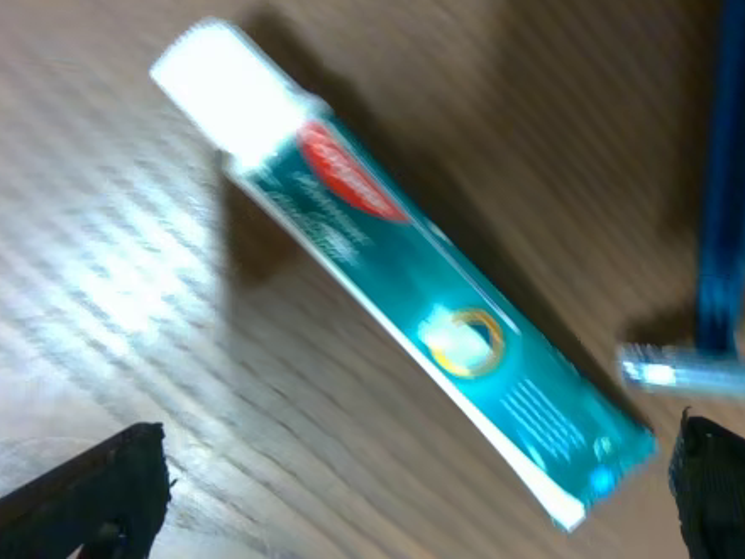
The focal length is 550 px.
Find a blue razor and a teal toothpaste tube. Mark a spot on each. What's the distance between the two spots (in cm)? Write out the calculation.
Blue razor: pixel (735, 204), depth: about 12.7 cm
Teal toothpaste tube: pixel (405, 271), depth: about 11.3 cm
Offset in the image plane: about 7.8 cm
Depth offset = 12.7 - 11.3 = 1.4 cm
Total distance = sqrt(offset in the image plane^2 + depth offset^2) = sqrt(7.8^2 + 1.4^2) = 7.9 cm
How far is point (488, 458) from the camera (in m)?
0.146
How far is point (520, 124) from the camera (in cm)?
12.3
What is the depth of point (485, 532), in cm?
15.2
